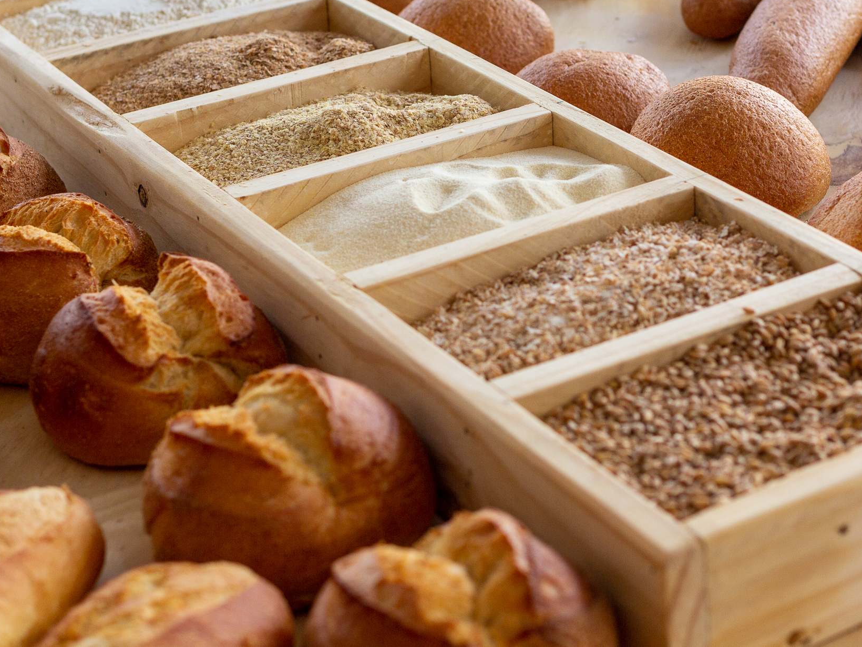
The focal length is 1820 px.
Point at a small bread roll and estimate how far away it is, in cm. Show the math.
Position in the image: (287, 479)
Edges: (142, 498), (430, 463)
Apparent size = √((430 − 142)² + (498 − 463)²) = 290 px
Real size ≈ 9.4 cm
Depth = focal length × real size / apparent size = 1820 × 9.4 / 290 = 59.0 cm
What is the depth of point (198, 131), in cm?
83.5
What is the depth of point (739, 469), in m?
0.575
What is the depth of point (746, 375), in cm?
61.8
